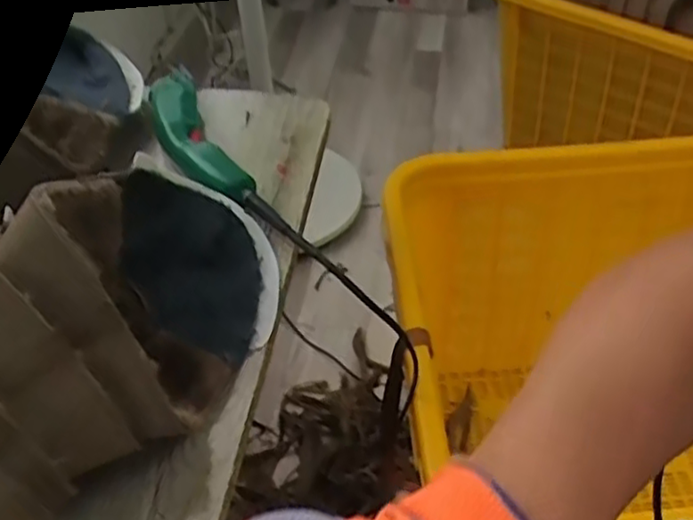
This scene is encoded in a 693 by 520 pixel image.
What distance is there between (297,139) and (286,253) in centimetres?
18.2

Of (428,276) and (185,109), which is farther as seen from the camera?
(428,276)

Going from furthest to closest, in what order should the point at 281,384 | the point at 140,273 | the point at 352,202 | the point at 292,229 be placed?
the point at 352,202 → the point at 281,384 → the point at 292,229 → the point at 140,273

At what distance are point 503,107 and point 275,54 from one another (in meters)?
1.117

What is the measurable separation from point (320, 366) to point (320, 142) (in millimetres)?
554

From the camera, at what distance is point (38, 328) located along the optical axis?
0.384 metres

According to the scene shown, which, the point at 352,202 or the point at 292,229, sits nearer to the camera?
the point at 292,229

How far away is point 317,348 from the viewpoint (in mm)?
1222

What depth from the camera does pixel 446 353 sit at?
44.50 inches

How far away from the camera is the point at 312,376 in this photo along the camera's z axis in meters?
1.182

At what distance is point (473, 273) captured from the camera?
39.03 inches

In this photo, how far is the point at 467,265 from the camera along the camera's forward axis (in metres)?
0.979

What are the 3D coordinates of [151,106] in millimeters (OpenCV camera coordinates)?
(-199, -157, 721)

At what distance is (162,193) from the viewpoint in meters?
0.543

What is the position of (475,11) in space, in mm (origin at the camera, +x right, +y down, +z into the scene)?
(364, -704, 1989)

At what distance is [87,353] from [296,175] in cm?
33.4

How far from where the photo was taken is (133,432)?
426 mm

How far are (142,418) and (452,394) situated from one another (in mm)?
754

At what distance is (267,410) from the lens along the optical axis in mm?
1162

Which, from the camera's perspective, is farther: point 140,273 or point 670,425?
point 140,273

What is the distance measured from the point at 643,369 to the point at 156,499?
316mm

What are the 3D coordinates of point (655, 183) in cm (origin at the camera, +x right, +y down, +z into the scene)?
(41.5, -10.2, 94.6)

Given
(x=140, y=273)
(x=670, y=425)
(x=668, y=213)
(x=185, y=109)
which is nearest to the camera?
(x=670, y=425)
